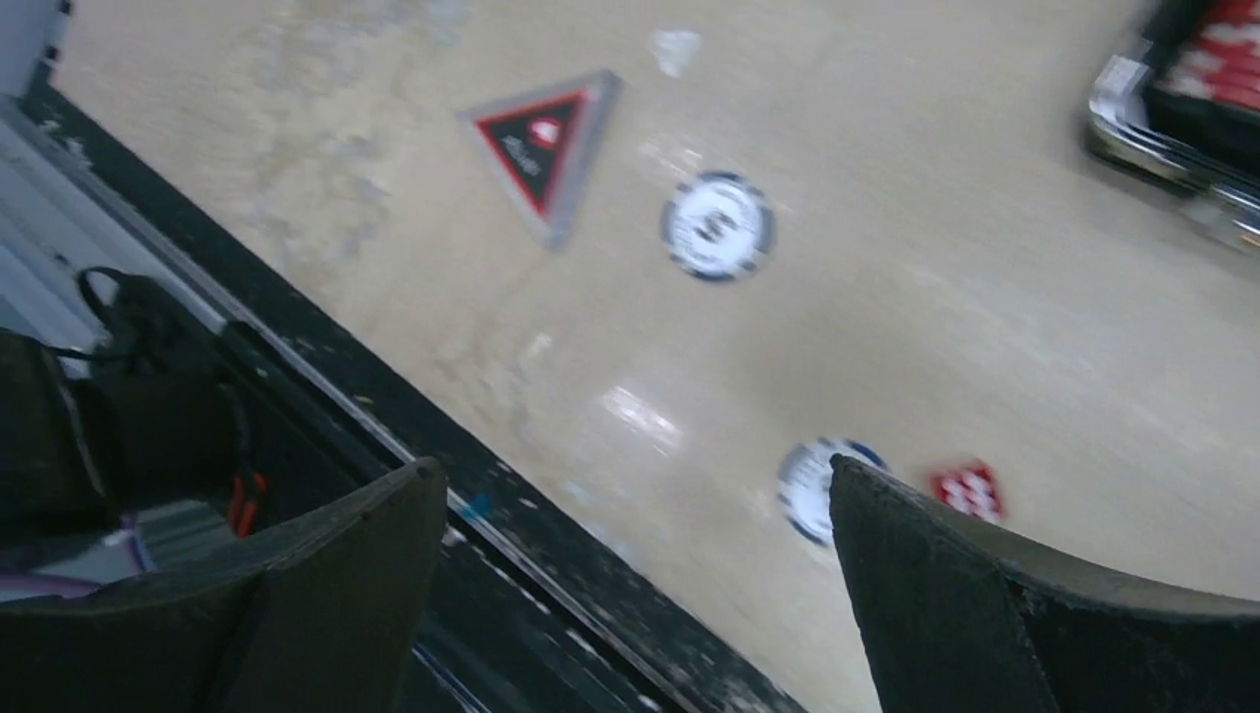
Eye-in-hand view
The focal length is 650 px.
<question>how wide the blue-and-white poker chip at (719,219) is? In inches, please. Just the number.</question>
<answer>1.7</answer>
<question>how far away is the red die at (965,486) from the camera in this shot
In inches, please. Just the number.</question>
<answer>8.0</answer>
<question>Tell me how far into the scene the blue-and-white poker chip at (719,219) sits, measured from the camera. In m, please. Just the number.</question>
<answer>0.239</answer>
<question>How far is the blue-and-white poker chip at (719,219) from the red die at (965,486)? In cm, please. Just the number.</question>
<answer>12.3</answer>
